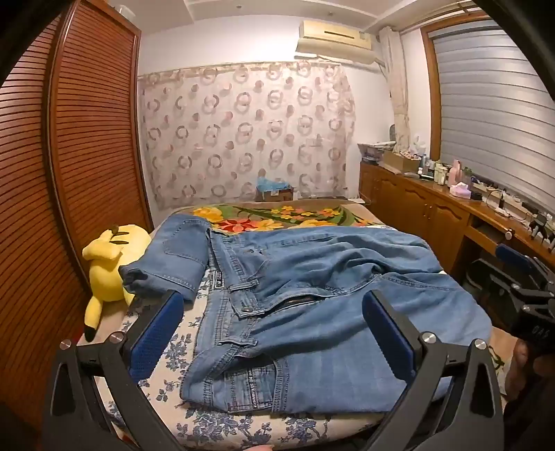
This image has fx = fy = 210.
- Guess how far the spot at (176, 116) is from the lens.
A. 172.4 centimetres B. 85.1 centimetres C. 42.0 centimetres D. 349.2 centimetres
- A
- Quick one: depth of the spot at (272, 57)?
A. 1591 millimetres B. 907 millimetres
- A
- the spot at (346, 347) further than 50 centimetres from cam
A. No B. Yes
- A
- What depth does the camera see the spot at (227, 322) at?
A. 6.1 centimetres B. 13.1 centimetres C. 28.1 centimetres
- C
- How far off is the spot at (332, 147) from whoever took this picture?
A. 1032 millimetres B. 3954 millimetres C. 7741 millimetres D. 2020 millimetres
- D
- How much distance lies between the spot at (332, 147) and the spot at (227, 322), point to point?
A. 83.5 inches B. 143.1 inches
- A
